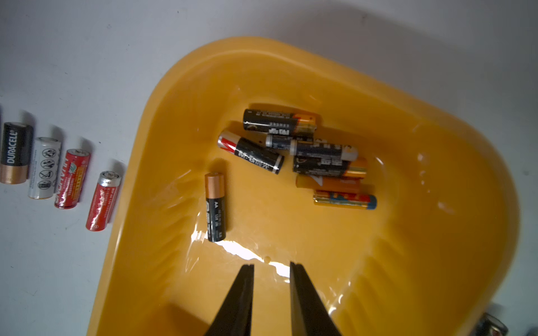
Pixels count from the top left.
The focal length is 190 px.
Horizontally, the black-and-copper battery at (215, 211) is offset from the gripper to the left.
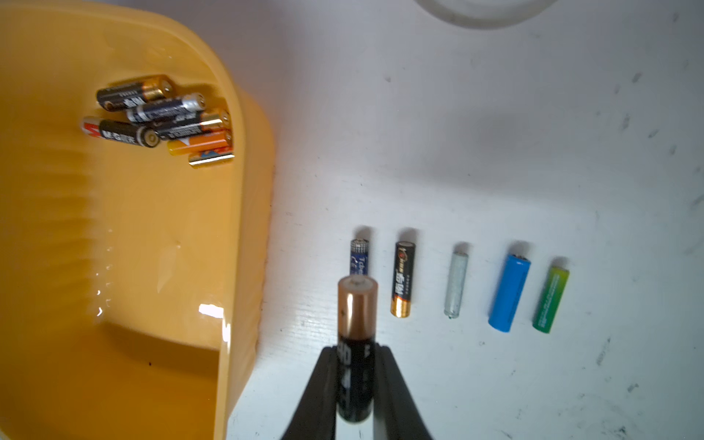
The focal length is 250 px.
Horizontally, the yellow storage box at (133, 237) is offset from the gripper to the left.
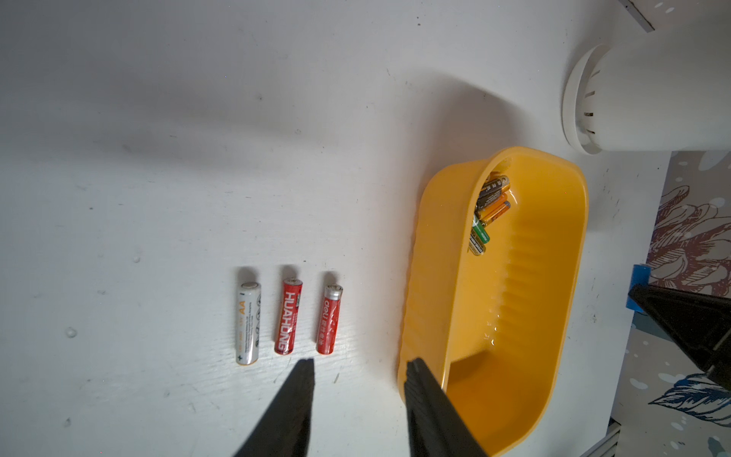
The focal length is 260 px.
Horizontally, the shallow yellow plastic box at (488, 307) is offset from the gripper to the right.
